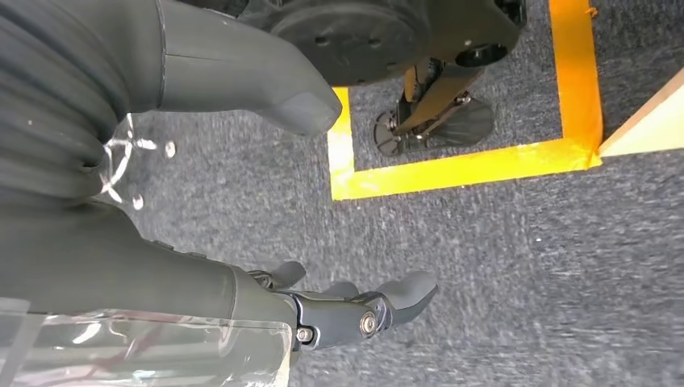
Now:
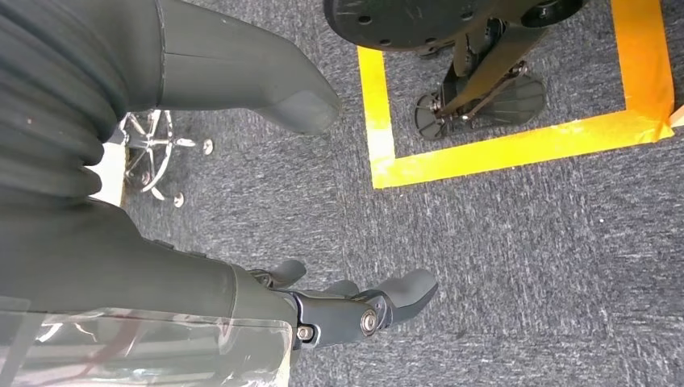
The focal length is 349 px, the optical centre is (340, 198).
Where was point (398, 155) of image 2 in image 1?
[357, 168]
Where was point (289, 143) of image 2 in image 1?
[252, 151]
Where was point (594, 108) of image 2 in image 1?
[536, 135]
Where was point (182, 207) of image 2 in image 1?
[141, 210]
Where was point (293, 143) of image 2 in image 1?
[256, 151]
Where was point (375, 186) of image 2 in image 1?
[334, 198]
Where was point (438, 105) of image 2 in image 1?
[394, 123]
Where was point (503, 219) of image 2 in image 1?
[452, 235]
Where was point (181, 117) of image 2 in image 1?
[144, 117]
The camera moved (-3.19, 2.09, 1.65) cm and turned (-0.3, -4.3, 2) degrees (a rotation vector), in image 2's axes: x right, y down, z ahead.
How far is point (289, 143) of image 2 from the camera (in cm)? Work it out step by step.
Match in image 1: (252, 151)
Lens distortion: small
Corrected for the turn = (252, 151) rotated by (0.3, 4.3, -2) degrees = (278, 153)
Shift in x = 278 - 289 = -11 px
Pixels from centre = 278 - 340 = -62 px
Depth = (focal length * move right - pixels from centre * move ahead) / shift = (349 * (-3.19) - (-62) * 1.65) / (-11) = (-1113.31 - (-102.3)) / (-11) = -1011.01 / (-11) = 91.9 cm
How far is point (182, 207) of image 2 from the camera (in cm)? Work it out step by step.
Match in image 1: (141, 210)
Lens distortion: small
Corrected for the turn = (141, 210) rotated by (0.3, 4.3, -2) degrees = (175, 214)
Shift in x = 175 - 182 = -7 px, too small to triangulate
Estimated depth ~ 112.0 cm
